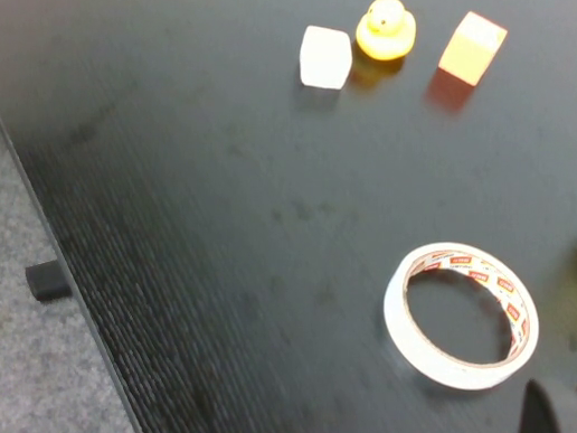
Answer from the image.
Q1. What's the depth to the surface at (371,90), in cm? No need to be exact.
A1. 50 cm

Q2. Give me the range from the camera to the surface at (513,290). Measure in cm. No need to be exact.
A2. 40 cm

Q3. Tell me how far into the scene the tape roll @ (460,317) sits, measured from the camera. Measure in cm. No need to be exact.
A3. 40 cm

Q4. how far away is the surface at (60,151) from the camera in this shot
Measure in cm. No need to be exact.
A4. 41 cm

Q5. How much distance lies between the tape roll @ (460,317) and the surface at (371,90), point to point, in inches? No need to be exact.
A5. 7 in

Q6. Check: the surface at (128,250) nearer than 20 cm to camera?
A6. no

